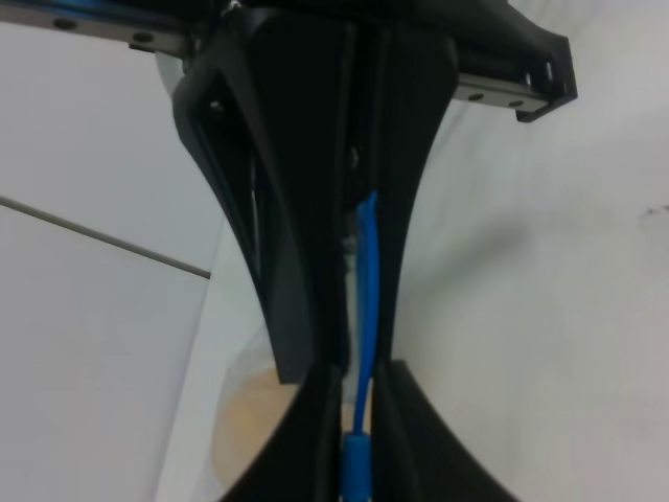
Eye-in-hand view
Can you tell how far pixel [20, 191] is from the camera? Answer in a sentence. I'd say 53.8 cm.
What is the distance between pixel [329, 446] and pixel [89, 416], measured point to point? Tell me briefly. Just about 49.5 cm.
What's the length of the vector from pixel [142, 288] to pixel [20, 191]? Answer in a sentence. My estimate is 12.8 cm.
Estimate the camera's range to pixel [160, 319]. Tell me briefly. Depth: 58.0 cm.
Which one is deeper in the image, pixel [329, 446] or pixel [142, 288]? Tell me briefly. Looks like pixel [142, 288].
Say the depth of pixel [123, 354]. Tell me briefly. 55.8 cm or so.
